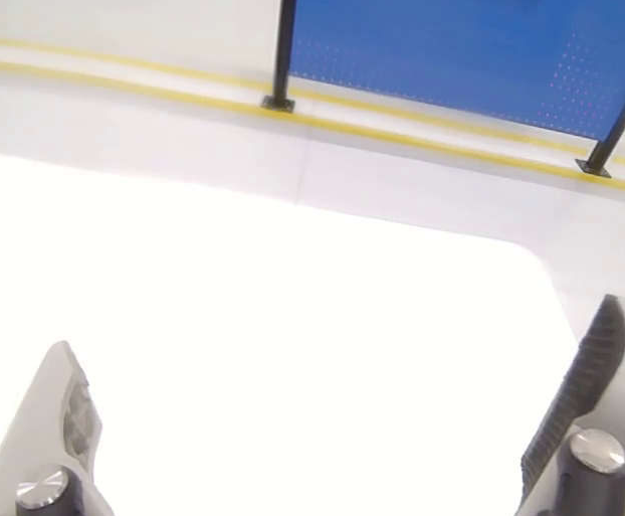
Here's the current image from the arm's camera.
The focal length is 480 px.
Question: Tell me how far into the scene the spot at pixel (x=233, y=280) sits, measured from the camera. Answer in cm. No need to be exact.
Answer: roughly 34 cm

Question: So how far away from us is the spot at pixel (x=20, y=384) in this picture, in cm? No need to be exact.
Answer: roughly 25 cm

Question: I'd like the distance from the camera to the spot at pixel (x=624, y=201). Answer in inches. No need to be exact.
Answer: roughly 83 in

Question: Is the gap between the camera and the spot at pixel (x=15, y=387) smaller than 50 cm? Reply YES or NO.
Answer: YES

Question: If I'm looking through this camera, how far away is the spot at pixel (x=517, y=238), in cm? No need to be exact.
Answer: roughly 175 cm

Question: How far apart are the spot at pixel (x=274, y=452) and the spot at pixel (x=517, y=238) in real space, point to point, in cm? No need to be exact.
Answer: roughly 170 cm

